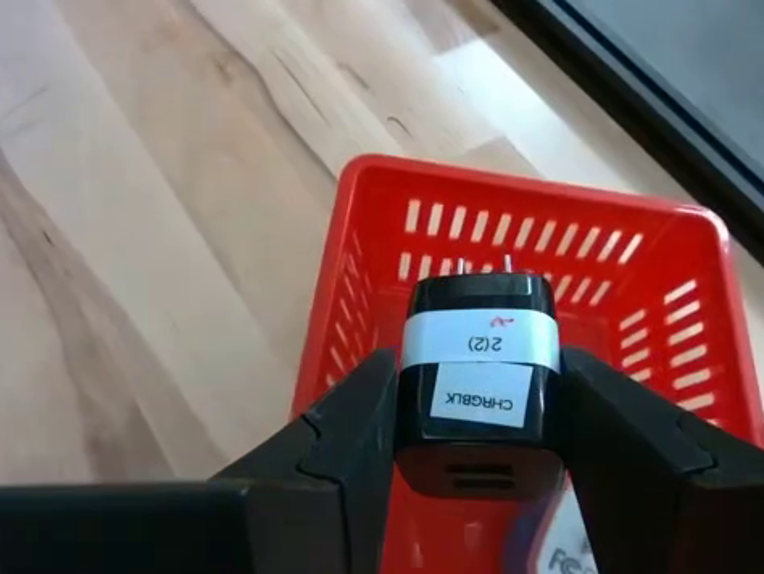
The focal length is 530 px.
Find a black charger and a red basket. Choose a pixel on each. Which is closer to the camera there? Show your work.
Black charger: at (479, 376), depth ≈ 9.4 cm
Red basket: at (626, 250), depth ≈ 16.9 cm
Comparison: 9.4 < 16.9
Answer: black charger
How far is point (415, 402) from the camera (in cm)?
9.3
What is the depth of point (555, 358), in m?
0.098
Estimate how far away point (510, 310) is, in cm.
9.9
